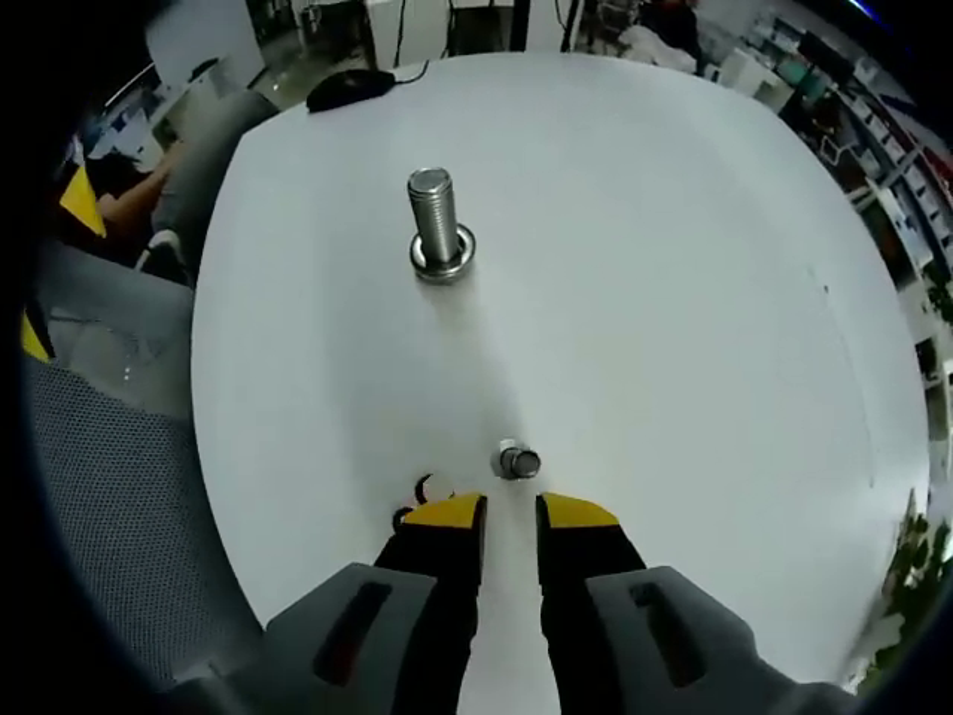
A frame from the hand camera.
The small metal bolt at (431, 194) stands 6.5cm high.
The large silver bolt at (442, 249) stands 6.5cm high.
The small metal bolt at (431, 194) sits 11.3cm from the camera.
